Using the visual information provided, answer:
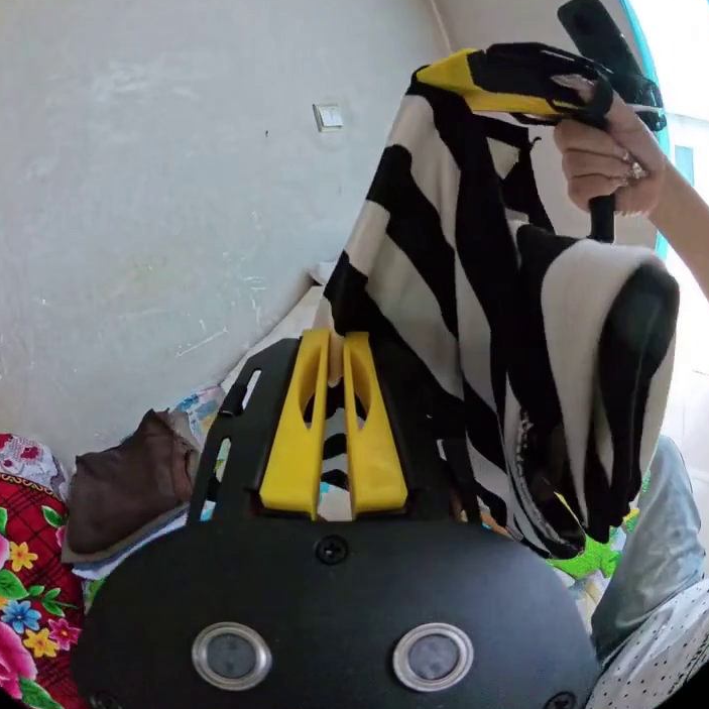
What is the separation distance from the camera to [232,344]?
1073 mm

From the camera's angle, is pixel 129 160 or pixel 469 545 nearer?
pixel 469 545

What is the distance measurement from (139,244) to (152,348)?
1.221ft

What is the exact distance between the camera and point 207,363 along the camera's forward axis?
1.029 metres

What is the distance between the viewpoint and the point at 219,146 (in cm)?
75.0

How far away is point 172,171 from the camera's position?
0.690 meters

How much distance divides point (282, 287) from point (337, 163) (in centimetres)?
61.2

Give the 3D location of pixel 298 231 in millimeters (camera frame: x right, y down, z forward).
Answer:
(-233, -506, 1081)

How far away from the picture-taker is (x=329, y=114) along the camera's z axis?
3.104 ft

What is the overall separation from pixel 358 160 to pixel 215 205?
0.712 m

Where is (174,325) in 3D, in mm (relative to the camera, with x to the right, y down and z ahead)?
(-651, -95, 897)

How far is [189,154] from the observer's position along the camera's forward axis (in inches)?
27.48

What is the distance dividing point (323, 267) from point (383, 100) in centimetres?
97.8

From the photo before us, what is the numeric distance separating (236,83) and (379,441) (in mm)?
1243

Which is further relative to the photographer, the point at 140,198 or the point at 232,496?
the point at 140,198

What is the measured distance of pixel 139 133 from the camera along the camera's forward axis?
0.558 meters

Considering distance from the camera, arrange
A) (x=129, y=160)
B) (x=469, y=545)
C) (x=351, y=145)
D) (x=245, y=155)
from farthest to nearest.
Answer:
1. (x=351, y=145)
2. (x=245, y=155)
3. (x=129, y=160)
4. (x=469, y=545)

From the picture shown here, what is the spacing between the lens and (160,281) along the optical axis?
81.2 centimetres

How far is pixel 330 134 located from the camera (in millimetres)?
990

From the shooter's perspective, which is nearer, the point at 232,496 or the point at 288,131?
the point at 232,496

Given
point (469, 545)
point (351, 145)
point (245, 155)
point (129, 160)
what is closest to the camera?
point (469, 545)

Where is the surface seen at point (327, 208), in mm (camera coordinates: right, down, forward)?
(-116, -638, 1128)

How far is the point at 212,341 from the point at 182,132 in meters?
0.780
